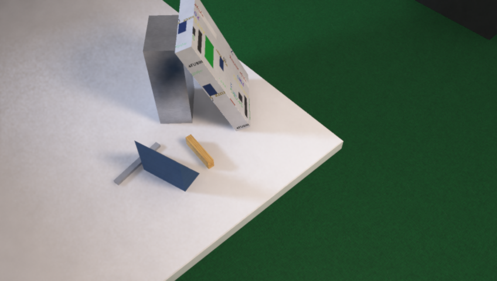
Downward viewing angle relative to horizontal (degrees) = 52
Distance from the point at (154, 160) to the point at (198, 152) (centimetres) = 9.7
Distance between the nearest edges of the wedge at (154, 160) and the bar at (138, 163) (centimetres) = 0.8
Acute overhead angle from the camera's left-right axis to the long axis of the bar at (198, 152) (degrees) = 52
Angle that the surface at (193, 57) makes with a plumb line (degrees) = 0
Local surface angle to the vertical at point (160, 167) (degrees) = 0
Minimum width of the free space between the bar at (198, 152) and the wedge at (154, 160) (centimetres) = 2.0
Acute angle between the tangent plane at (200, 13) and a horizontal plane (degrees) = 65
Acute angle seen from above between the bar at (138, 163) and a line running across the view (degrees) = 53
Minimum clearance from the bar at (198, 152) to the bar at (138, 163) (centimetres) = 5.4
